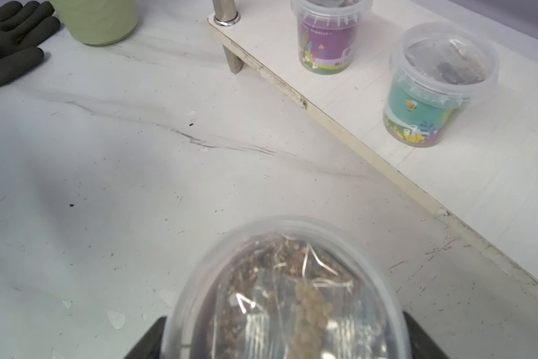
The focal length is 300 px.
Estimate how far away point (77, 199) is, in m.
0.297
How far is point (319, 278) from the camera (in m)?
0.091
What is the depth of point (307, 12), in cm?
24.3
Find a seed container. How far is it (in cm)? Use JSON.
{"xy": [285, 324], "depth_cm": 8.6}
